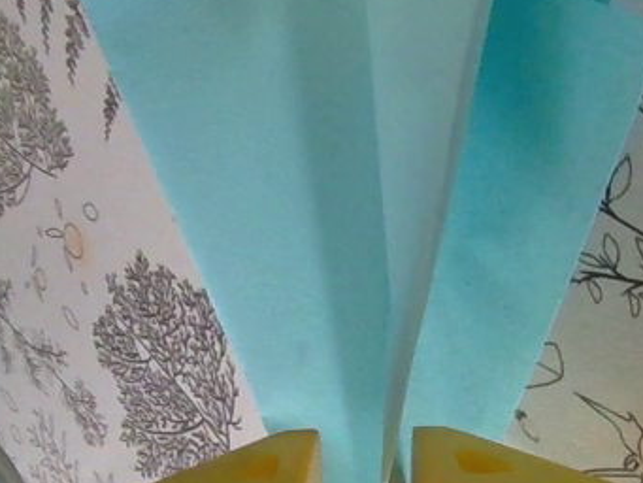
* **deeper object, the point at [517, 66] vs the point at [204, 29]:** The point at [204, 29]
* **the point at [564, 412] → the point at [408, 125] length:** 42 millimeters
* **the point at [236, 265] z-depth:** 121 millimeters
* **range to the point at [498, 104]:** 84 millimeters
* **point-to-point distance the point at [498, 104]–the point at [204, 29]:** 52 millimeters
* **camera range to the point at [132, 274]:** 167 millimeters
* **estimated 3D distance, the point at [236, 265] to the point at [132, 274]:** 54 millimeters
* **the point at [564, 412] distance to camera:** 95 millimeters
